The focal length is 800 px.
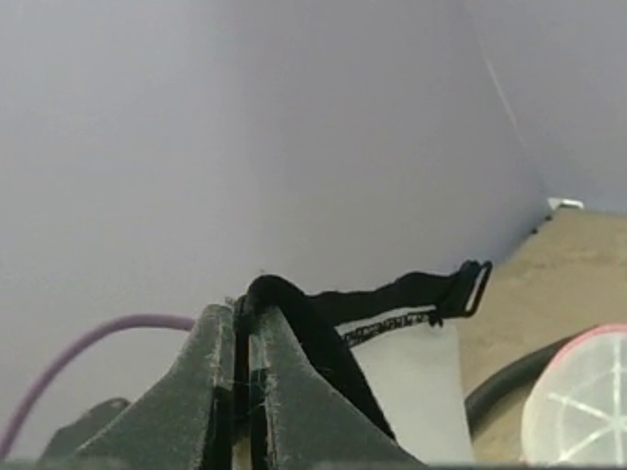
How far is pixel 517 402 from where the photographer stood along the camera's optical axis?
817 millimetres

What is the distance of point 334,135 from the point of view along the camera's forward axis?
0.940 metres

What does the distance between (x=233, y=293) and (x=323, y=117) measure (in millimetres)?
229

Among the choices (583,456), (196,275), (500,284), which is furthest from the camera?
(500,284)

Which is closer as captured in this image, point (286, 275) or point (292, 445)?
point (292, 445)

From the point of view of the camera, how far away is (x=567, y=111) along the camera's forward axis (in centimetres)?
99.6

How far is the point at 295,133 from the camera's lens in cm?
91.2

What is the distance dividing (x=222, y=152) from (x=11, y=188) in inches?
8.93

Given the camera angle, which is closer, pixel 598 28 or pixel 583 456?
pixel 583 456

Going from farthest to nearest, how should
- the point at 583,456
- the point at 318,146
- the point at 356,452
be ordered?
the point at 318,146 → the point at 583,456 → the point at 356,452

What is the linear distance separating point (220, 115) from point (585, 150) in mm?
462

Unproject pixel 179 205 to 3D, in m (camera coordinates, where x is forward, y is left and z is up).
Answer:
(0.847, 0.144, 0.031)

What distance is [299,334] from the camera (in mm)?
143

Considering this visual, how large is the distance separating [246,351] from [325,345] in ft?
0.103

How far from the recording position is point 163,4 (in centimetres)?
81.2

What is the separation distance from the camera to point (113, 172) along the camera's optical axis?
2.640 ft

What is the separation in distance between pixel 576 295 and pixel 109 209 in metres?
0.519

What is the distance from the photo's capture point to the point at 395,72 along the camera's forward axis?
97.7 cm

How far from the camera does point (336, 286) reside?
0.965 meters

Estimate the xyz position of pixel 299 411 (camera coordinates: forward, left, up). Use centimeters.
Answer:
(9.2, 0.2, -2.0)

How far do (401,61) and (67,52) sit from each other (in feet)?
1.333

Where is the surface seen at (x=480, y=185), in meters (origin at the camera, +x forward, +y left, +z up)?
(1.067, -0.215, 0.065)

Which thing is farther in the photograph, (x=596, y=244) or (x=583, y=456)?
(x=596, y=244)
